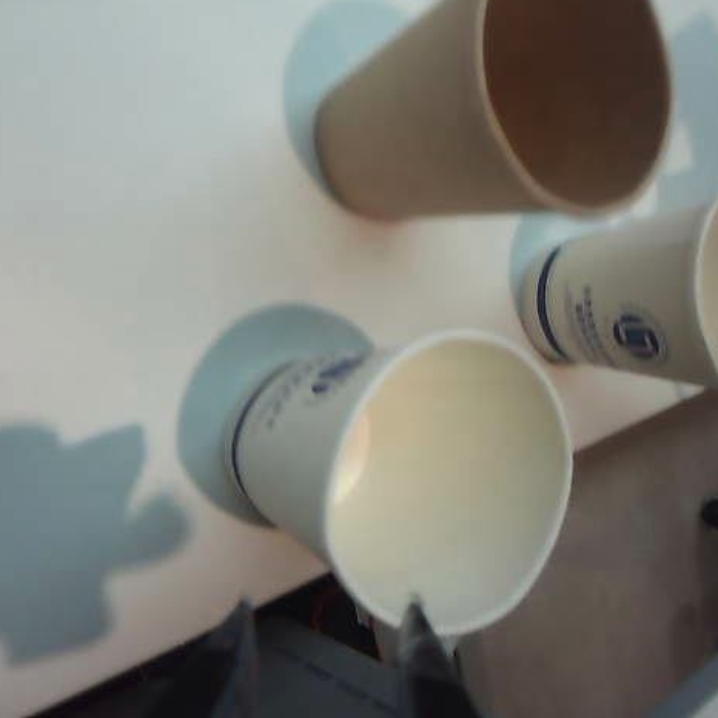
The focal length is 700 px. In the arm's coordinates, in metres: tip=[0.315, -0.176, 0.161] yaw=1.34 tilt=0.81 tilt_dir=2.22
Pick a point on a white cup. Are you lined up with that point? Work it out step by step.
White cup: pixel (416, 463)
Where the gripper would land if lowered straight down: (113, 510)
Offset right in the picture ≈ 0.084 m
Offset up in the picture ≈ 0.014 m
Picture right, in the arm's axes = (cos(yaw), sin(yaw)) = (cos(1.34), sin(1.34)) = (0.229, 0.973)
Picture up, in the arm's axes = (-sin(yaw), cos(yaw)) = (-0.973, 0.229)
Move = offset right × picture right + offset up × picture up = 0.084 × (0.229, 0.973) + 0.014 × (-0.973, 0.229) = (0.006, 0.085) m
New position = tip + move = (0.315, -0.176) + (0.006, 0.085) = (0.321, -0.091) m
Distance to move = √(0.006² + 0.085²) = 0.085 m
Lined up (within 0.02 m)? 0.085 ≥ 0.02, so no
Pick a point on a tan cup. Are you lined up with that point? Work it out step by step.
Tan cup: pixel (523, 97)
Where the gripper would land if lowered straight down: (113, 510)
Offset right in the picture ≈ 0.101 m
Offset up in the picture ≈ 0.127 m
Picture right, in the arm's axes = (cos(yaw), sin(yaw)) = (cos(1.34), sin(1.34)) = (0.229, 0.973)
Picture up, in the arm's axes = (-sin(yaw), cos(yaw)) = (-0.973, 0.229)
Move = offset right × picture right + offset up × picture up = 0.101 × (0.229, 0.973) + 0.127 × (-0.973, 0.229) = (-0.100, 0.127) m
New position = tip + move = (0.315, -0.176) + (-0.100, 0.127) = (0.215, -0.049) m
Distance to move = √((-0.100)² + 0.127²) = 0.162 m
Lined up (within 0.02 m)? 0.162 ≥ 0.02, so no
